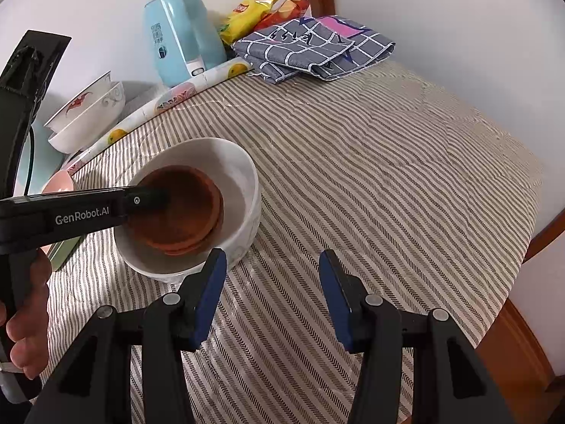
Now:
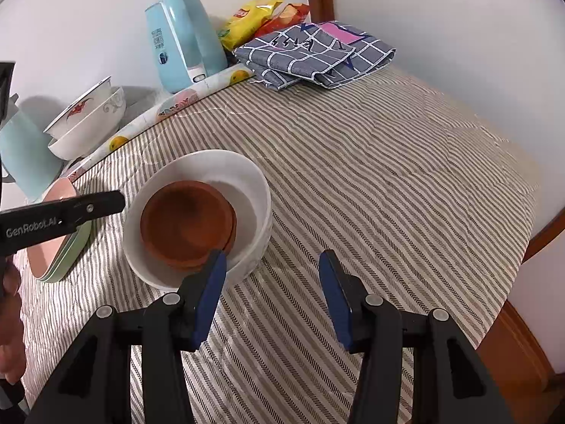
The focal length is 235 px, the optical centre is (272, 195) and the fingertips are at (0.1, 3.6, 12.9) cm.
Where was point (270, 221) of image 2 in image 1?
[260, 208]
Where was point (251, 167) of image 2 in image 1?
[242, 154]
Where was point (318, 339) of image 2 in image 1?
[309, 332]
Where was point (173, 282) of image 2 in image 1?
[161, 269]
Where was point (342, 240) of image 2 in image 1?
[335, 230]
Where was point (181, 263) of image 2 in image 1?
[168, 248]
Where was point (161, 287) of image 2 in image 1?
[151, 274]
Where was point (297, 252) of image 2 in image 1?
[288, 241]
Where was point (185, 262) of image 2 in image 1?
[172, 247]
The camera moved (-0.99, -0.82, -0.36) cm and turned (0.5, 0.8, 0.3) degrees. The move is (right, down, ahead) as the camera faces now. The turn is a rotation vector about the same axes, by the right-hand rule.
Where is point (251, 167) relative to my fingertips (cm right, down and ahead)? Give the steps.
Match in image 1: (242, 154)
Lens distortion: small
With the camera's turn undone = (242, 154) rotated by (-0.5, -0.8, -0.3) degrees = (238, 156)
Disparity in x = 238 - 251 = -13 px
Pixels from centre = 238 - 272 = -34 px
Depth = (focal length * move right - pixels from centre * move ahead) / disparity = (235 * (-0.99) - (-34) * (-0.36)) / (-13) = (-232.65 - 12.24) / (-13) = -244.89 / (-13) = 18.8 cm
Right of the camera = (x - centre x) * depth / focal length = (251 - 272) * 18.8 / 235 = -1.7 cm
Down from the camera = (y - centre y) * depth / focal length = (167 - 195) * 18.8 / 235 = -2.2 cm
From the fingertips = (right, down, depth) - fingertips = (-1.7, -2.2, 18.8) - (0.1, 3.6, 12.9) = (-1.8, -5.8, 5.9) cm
Between the fingers? no
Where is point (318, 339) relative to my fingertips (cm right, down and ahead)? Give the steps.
Match in image 1: (309, 332)
Lens distortion: too large to triangulate
Depth by eye: about 14.8 cm
Right of the camera: about 3.4 cm
Down from the camera: about 10.7 cm
From the fingertips = (right, down, depth) - fingertips = (3.4, 10.7, 14.8) - (0.1, 3.6, 12.9) = (3.3, 7.1, 1.9) cm
Between the fingers? no
